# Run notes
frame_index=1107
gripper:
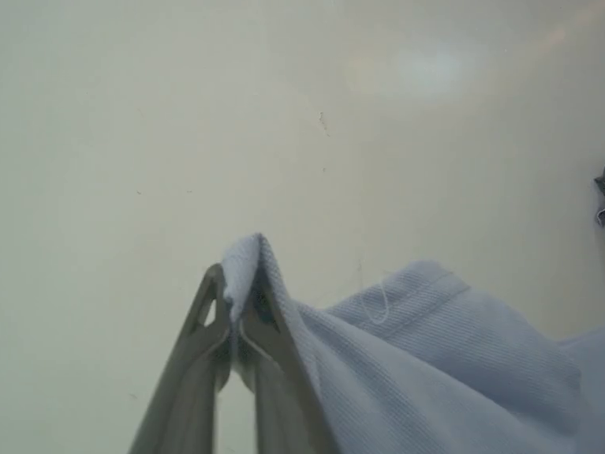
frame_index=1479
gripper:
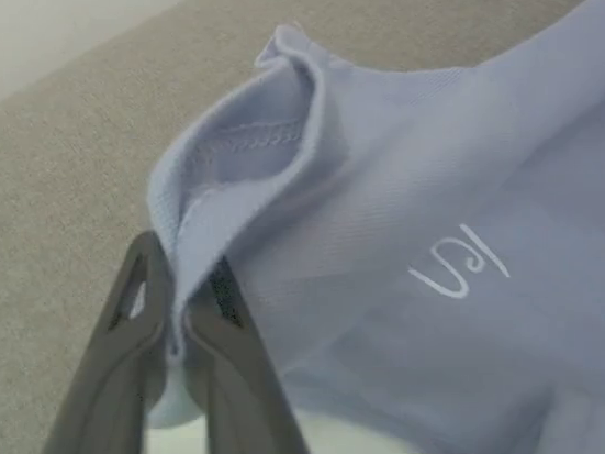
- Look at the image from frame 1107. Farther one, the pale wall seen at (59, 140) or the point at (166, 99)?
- the point at (166, 99)
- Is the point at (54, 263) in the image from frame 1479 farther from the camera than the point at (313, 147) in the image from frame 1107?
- no
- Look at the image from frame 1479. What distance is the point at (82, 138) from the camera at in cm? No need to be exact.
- roughly 31 cm
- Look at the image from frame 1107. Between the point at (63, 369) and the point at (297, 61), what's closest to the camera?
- the point at (63, 369)
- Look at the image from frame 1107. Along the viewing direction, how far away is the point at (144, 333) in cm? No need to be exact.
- roughly 52 cm
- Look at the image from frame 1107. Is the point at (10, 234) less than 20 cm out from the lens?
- no
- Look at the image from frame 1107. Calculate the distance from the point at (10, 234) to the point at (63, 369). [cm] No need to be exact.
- roughly 19 cm
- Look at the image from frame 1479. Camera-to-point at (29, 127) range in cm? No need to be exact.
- roughly 32 cm
